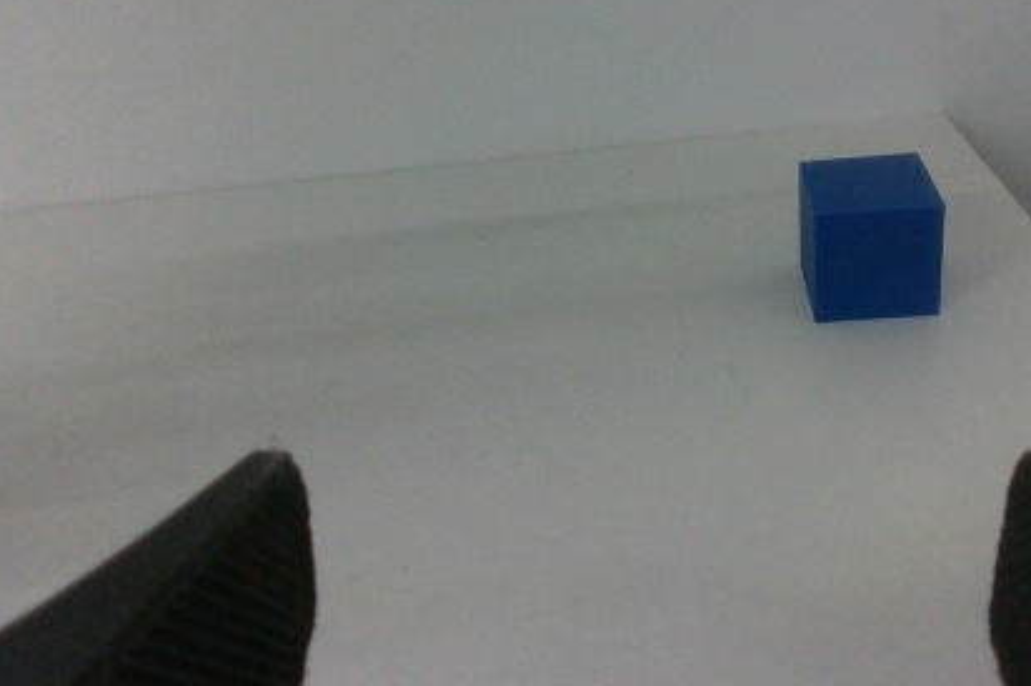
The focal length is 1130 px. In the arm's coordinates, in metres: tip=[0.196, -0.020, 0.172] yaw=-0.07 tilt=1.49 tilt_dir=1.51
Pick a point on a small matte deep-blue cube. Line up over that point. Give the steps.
Small matte deep-blue cube: at (869, 196)
Spot straight below the gripper: below the image
Gap right in the image ≈ 0.094 m
Gap up in the image ≈ 0.321 m
Image right, in the arm's axes = (cos(yaw), sin(yaw)) = (cos(-0.07), sin(-0.07)) = (0.998, -0.070)
Image up, in the arm's axes = (-sin(yaw), cos(yaw)) = (0.070, 0.998)
Move = gap right × image right + gap up × image up = 0.094 × (0.998, -0.070) + 0.321 × (0.070, 0.998) = (0.116, 0.314) m
Target = tip + move = (0.196, -0.020) + (0.116, 0.314) = (0.312, 0.294) m
Distance to move = √(0.116² + 0.314²) = 0.335 m
Lined up before moving (within 0.02 m)? 0.335 ≥ 0.02, so no
